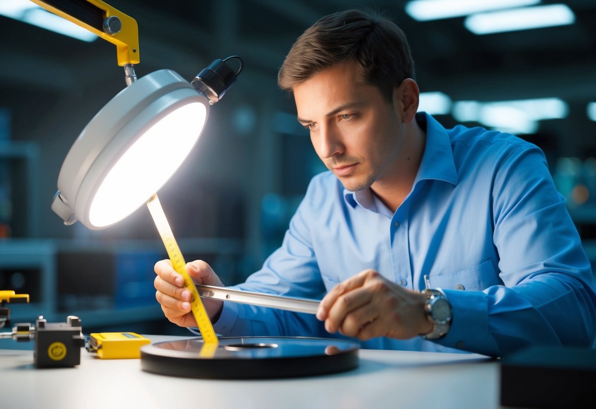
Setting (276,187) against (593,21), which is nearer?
(593,21)

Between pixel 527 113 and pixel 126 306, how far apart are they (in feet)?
25.5

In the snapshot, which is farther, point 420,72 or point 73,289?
point 420,72

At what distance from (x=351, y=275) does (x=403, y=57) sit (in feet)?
1.93

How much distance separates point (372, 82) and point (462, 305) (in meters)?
0.63

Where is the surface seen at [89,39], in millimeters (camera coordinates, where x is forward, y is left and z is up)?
(5617, 1957, 1548)

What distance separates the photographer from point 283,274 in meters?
1.70

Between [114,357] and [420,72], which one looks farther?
[420,72]

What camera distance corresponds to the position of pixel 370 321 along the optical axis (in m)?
0.88

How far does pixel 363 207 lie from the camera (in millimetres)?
1587

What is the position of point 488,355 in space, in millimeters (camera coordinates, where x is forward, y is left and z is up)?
(1059, -337, -267)

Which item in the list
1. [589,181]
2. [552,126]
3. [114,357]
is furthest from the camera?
[552,126]

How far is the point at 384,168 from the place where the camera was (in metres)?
1.46

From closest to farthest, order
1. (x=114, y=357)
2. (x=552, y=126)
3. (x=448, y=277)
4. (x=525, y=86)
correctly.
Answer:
1. (x=114, y=357)
2. (x=448, y=277)
3. (x=525, y=86)
4. (x=552, y=126)

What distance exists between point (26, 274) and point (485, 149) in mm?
2692

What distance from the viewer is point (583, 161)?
9.14 metres

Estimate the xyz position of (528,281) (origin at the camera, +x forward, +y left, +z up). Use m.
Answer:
(1.14, -0.44, -0.15)

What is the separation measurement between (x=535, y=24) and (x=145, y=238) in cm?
446

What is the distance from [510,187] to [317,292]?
25.4 inches

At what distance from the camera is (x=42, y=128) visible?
18.4ft

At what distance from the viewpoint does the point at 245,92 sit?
22.6 ft

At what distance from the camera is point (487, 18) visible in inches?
240

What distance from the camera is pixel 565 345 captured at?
3.65ft
